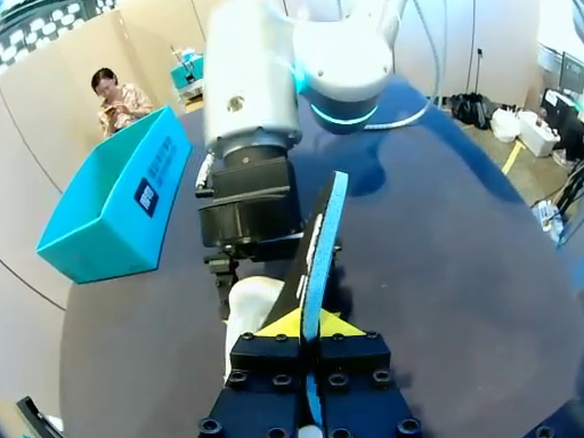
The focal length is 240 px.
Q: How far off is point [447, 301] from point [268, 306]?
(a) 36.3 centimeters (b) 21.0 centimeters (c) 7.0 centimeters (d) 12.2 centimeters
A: b
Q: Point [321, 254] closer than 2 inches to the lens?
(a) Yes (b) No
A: b
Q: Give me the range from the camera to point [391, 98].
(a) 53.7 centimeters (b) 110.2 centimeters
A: a
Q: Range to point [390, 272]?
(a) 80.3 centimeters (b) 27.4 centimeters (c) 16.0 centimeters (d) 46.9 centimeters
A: b
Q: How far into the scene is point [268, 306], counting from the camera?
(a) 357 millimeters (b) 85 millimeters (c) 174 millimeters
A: c
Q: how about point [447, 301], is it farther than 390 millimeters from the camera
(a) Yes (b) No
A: b
